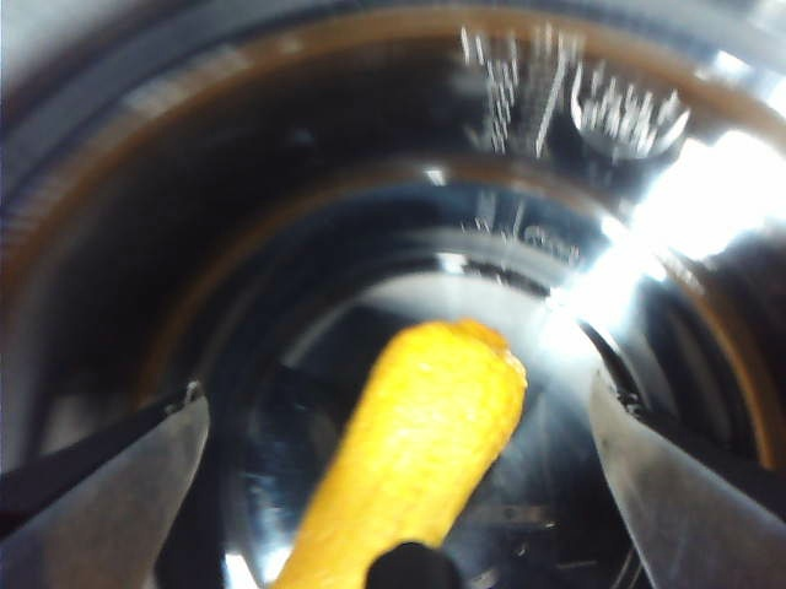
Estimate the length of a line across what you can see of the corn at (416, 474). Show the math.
Actual span ≈ 3.6 cm
Edges: (342, 439), (466, 498)
Apparent span = √((466 − 342)² + (498 − 439)²) = 137 px
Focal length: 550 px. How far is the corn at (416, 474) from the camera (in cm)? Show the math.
Distance from the camera = focal length × actual span / apparent span = 550 × 3.6 / 137 = 14.5 cm
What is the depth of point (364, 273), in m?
0.188
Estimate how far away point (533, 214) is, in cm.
18.2
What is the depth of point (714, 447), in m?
0.082
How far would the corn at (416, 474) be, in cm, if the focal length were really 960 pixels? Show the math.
Distance from the camera = focal length × actual span / apparent span = 960 × 3.6 / 137 = 25.2 cm
